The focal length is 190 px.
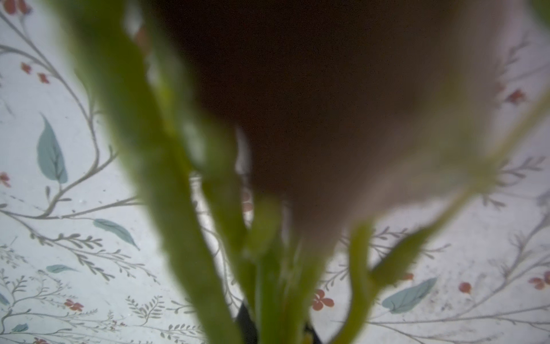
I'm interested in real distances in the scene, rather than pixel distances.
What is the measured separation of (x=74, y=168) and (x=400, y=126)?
0.147 m

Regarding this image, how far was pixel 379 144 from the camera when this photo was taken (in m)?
0.072

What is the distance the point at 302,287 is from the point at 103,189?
11.4cm

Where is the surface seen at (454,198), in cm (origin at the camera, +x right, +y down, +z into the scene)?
(7.6, 1.2, 8.0)

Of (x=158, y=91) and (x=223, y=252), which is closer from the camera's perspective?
(x=158, y=91)

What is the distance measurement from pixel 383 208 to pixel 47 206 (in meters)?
0.175

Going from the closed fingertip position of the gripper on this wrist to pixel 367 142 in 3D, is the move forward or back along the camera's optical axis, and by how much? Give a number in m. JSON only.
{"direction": "back", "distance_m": 0.023}

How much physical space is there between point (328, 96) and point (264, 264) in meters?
0.072

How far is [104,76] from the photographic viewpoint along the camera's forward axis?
0.244 feet

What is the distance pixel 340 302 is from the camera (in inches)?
4.46

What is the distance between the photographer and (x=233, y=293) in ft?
0.397

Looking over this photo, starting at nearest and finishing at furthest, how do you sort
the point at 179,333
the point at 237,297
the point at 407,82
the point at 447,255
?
1. the point at 407,82
2. the point at 447,255
3. the point at 237,297
4. the point at 179,333

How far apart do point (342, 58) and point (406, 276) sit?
0.105 m

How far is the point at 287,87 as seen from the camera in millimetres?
66

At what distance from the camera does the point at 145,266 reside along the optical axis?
0.389ft

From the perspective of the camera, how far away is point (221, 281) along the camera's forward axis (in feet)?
0.387

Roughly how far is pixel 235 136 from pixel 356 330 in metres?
0.136

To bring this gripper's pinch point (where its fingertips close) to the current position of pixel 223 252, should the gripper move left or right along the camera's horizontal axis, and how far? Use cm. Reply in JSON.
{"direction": "left", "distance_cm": 2.7}

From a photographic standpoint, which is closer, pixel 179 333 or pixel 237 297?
pixel 237 297

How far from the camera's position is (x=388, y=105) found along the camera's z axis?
0.220ft

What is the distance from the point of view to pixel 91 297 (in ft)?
0.456

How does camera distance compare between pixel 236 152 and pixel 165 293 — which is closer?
pixel 236 152

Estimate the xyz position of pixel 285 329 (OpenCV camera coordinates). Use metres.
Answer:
(0.005, 0.061, 0.079)

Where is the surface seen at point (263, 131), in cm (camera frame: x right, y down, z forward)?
(-0.3, -1.3, 7.3)

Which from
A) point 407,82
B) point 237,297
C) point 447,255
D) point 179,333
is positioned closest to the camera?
point 407,82

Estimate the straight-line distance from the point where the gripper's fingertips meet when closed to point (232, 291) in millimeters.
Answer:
42

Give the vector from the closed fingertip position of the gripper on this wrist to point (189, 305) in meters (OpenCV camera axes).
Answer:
(-0.057, 0.036, 0.035)
